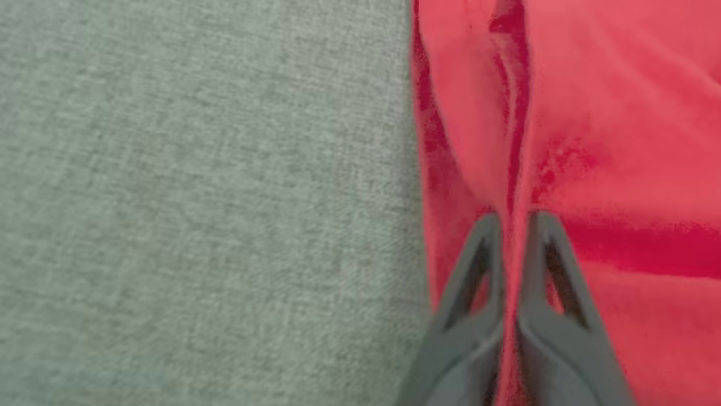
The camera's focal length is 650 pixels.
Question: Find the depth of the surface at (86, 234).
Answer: 4.7 inches.

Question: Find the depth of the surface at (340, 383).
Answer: 4.4 inches.

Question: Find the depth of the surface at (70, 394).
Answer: 4.2 inches.

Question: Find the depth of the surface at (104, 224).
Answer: 4.7 inches.

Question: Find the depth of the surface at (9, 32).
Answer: 5.4 inches.

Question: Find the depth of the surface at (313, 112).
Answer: 5.5 inches.

